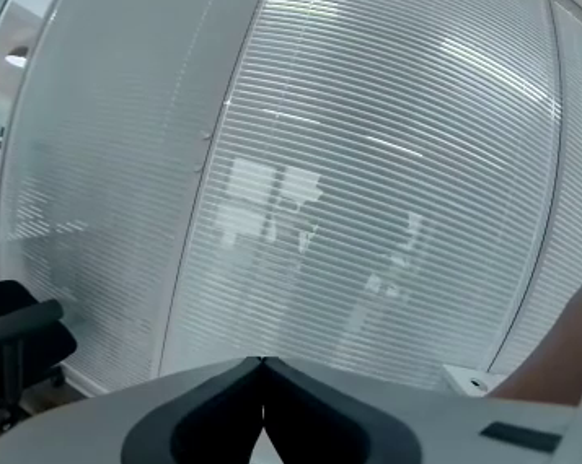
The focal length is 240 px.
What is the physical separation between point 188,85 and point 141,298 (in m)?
0.731

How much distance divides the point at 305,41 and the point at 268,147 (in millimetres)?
357

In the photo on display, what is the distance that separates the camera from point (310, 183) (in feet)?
2.218

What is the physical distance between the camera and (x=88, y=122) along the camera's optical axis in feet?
2.257

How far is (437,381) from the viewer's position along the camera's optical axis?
69.7 centimetres

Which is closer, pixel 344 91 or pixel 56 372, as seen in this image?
pixel 344 91

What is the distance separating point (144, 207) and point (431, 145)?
0.890 meters

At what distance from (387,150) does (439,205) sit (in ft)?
0.708

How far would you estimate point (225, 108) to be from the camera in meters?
0.669

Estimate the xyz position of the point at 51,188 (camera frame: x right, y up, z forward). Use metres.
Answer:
(-0.953, 0.190, 0.712)

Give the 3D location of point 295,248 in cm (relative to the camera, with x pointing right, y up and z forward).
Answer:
(1.4, -4.6, 68.9)

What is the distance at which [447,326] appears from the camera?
684 millimetres

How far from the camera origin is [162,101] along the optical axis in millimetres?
676

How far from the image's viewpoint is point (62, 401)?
663 millimetres

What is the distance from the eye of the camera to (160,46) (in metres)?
0.659

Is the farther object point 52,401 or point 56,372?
point 56,372

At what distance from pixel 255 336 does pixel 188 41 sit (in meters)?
0.990

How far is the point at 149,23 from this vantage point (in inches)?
25.61

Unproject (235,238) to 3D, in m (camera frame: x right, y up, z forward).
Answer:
(-0.159, -0.019, 0.696)

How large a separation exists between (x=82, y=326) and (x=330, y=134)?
3.843 feet
